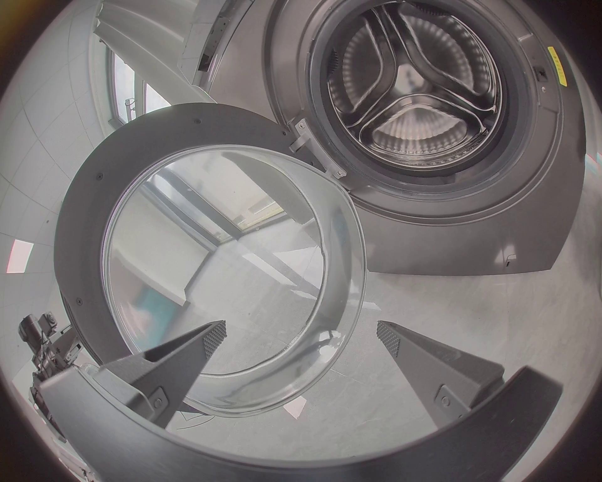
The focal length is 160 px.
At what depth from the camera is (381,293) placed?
0.506 m

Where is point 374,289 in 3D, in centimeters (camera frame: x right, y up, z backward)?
(25.8, -17.1, -53.7)

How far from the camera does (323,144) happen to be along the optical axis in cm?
25.5

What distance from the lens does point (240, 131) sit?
0.175m

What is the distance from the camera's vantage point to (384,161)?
0.286 metres

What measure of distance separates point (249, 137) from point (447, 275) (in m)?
0.569

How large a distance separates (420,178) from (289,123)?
260 mm

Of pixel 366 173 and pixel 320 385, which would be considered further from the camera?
pixel 320 385

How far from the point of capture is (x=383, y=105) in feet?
1.155

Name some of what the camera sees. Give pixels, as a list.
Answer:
- door (88, 207)
- drum (414, 82)

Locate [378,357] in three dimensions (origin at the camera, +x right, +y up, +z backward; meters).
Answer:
(0.220, -0.334, -0.378)

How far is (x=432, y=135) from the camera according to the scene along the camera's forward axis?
1.101 ft

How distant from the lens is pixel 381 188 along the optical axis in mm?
269

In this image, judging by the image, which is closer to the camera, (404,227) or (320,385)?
(404,227)

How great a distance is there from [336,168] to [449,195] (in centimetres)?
20.2

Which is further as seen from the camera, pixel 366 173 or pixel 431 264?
pixel 431 264

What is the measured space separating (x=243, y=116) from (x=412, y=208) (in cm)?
32.9

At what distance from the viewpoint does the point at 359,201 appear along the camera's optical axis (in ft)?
1.081
